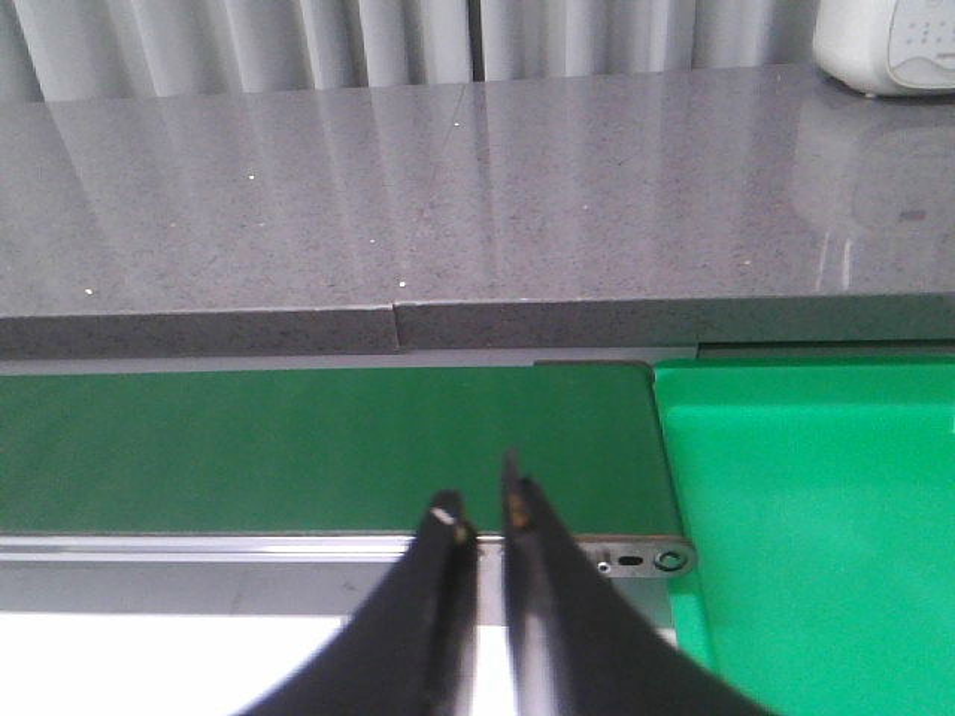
TCP lateral offset to the bright green tray at <813, 469>:
23 cm to the right
the bright green tray at <813, 469> ahead of fingertips along the approach axis:
34 cm
